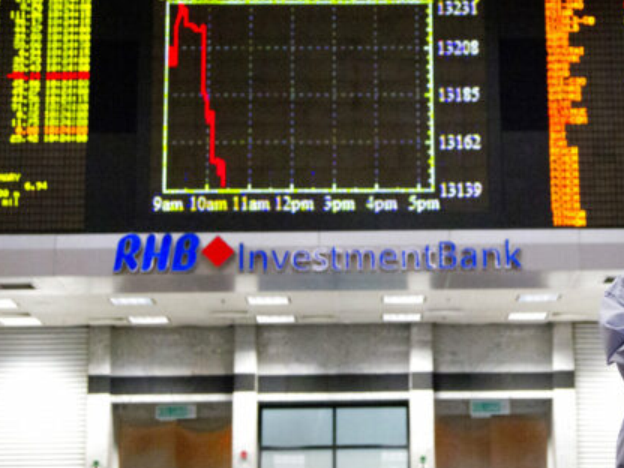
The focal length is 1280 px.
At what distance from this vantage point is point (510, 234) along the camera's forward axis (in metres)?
10.9

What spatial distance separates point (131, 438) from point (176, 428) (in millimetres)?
675

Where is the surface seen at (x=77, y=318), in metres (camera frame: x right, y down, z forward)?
(-3.10, 1.12, 17.31)

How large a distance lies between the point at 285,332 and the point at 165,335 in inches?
67.5

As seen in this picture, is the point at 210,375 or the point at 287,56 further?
the point at 210,375

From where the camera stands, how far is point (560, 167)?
35.4ft

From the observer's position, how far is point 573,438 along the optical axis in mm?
17785

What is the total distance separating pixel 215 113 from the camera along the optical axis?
11.0 metres

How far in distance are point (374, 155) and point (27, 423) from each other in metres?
9.34

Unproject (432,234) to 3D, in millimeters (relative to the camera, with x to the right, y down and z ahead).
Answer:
(1030, 7, 10932)

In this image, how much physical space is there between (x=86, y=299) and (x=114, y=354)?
138 inches

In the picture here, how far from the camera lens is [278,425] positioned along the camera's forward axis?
59.7ft

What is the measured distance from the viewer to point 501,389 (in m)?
18.1

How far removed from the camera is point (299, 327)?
59.6ft

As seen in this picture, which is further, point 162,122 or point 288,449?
point 288,449

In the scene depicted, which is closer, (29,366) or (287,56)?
(287,56)

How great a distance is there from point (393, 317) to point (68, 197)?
22.9ft

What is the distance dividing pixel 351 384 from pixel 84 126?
797 centimetres

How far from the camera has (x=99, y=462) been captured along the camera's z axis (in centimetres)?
1801

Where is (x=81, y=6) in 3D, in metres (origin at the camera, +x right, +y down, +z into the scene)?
(-2.00, -1.98, 11.29)

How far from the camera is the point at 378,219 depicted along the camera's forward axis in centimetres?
1096
